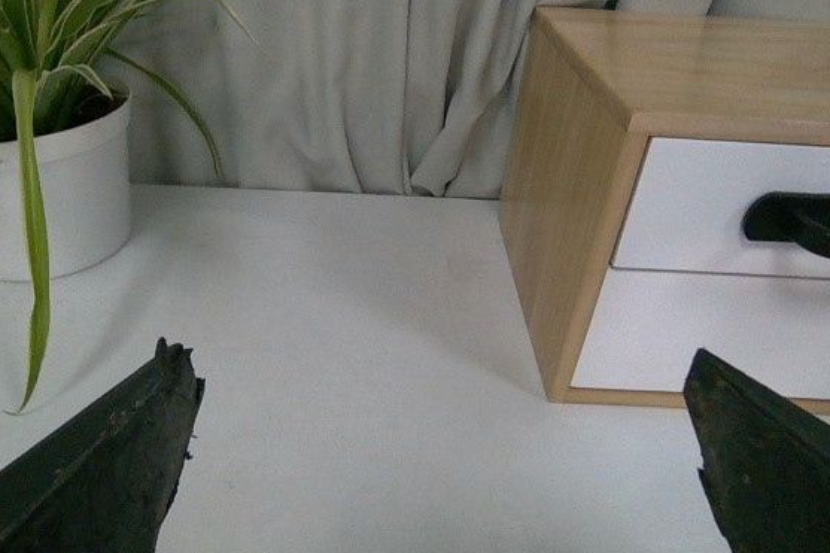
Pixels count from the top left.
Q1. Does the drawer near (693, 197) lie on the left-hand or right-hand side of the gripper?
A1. Going by the photo, right.

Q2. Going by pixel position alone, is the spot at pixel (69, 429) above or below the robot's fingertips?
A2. The spot at pixel (69, 429) appears below the robot's fingertips in the picture.

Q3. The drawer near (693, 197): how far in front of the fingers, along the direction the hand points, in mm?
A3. Approximately 214 mm.

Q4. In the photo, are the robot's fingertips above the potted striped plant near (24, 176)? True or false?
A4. False.

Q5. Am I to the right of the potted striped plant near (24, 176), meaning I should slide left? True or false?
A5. true

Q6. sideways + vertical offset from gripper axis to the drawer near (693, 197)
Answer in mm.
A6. Shift 160 mm right and 65 mm down.

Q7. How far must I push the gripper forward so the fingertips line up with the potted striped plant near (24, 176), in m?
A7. About 0.260 m along the axis.

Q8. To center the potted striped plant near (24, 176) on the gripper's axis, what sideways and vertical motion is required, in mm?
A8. You'd move 228 mm left and 71 mm down.

